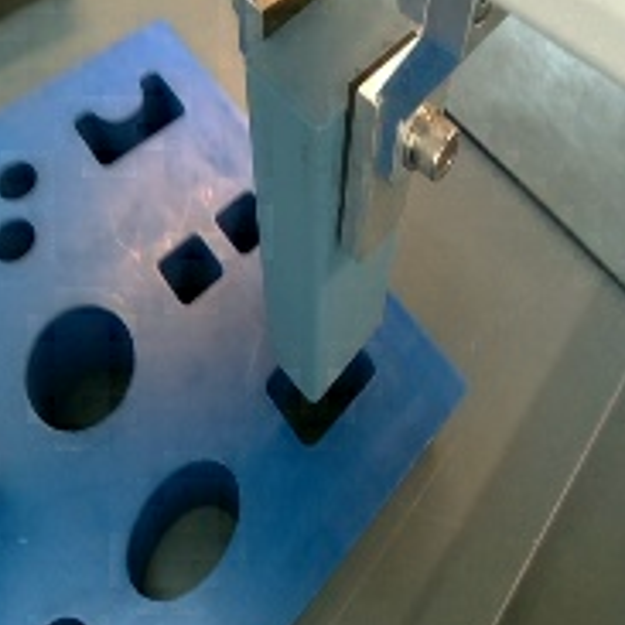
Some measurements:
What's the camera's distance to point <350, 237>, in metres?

Point <350, 237> sits about 0.142 m away.

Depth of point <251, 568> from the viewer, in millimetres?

Looks like 196 mm.

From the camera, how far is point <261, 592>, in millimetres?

Maybe 193 mm.

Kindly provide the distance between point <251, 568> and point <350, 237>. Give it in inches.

Around 4.2 in, point to point.

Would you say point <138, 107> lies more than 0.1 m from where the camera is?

Yep.

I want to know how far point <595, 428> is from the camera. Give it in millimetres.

Close to 296 mm.

